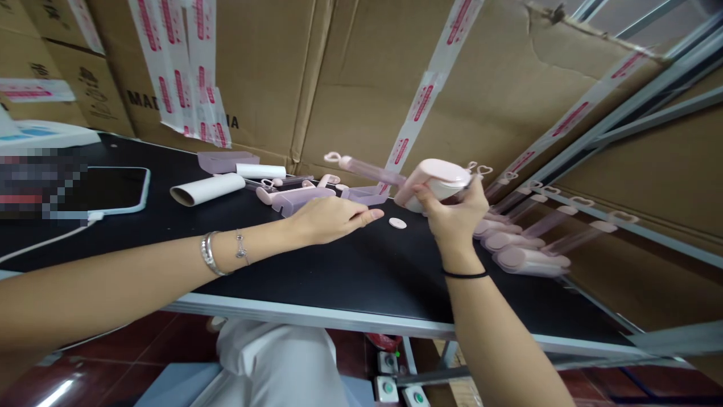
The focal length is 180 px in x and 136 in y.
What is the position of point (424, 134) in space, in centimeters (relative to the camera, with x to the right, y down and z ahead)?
(14.7, -21.5, 43.9)

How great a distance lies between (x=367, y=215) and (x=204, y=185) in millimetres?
259

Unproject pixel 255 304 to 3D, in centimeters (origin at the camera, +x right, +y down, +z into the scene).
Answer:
(-10.3, 12.9, 16.8)

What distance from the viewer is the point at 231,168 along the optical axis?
1.152ft

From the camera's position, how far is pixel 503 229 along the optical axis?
1.525 ft

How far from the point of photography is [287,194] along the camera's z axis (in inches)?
11.50

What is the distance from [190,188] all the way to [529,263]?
58.6cm

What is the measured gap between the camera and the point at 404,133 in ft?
1.42

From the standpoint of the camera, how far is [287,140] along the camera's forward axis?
420mm

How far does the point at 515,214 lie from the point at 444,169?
1.319 ft

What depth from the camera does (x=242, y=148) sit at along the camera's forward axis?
1.389ft

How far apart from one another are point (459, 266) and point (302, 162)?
1.424 feet

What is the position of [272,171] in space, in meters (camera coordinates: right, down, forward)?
(-0.198, -0.093, 0.381)

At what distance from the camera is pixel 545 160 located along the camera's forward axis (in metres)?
0.50

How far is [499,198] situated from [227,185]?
0.66m

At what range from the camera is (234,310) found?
0.17m

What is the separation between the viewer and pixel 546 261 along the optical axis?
363 millimetres
